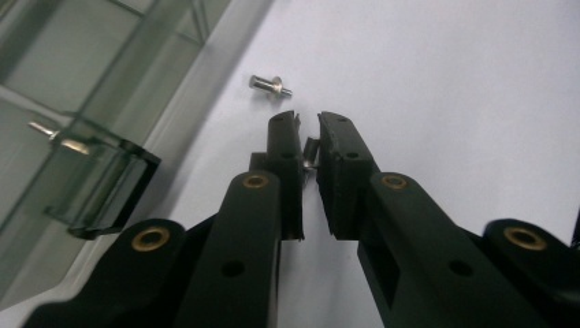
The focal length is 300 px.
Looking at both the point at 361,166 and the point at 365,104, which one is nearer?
the point at 361,166

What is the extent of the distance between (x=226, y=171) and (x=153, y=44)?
0.048m

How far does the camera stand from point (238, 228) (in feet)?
0.202

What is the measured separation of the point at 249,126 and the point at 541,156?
4.97 inches

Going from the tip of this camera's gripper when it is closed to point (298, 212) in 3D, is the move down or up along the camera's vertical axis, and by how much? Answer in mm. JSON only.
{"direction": "down", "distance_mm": 19}

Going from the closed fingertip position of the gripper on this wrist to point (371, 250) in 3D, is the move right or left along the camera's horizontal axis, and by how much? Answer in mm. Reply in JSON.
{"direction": "right", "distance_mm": 18}

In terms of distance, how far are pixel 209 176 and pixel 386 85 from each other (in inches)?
3.14

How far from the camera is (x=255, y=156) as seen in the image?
0.091 meters

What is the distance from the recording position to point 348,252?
0.110 meters

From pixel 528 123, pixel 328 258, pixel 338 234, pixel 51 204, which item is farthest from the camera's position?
pixel 528 123

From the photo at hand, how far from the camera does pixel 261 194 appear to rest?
0.073 metres

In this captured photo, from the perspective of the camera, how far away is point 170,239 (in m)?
0.061

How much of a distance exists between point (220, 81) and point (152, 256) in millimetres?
75

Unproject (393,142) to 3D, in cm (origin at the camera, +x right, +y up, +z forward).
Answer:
(4.1, 0.9, 11.9)

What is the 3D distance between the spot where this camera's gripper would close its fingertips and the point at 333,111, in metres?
0.023

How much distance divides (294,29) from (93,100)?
0.273ft

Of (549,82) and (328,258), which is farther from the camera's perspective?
(549,82)

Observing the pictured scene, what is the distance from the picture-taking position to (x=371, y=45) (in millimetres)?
125

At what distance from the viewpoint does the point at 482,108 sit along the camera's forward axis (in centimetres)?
12.8

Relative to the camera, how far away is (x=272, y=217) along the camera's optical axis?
0.214 ft

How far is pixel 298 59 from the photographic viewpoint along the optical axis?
0.390 ft

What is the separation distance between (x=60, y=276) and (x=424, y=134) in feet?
0.453

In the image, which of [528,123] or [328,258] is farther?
[528,123]

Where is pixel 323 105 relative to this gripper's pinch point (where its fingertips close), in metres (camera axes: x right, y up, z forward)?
(0.009, 0.018, 0.010)

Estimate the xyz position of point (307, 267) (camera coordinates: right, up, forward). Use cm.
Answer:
(0.6, -3.7, 10.6)

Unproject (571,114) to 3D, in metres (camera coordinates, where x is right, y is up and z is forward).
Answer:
(0.128, 0.023, 0.134)

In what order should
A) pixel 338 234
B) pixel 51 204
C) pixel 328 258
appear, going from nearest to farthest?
pixel 51 204
pixel 338 234
pixel 328 258
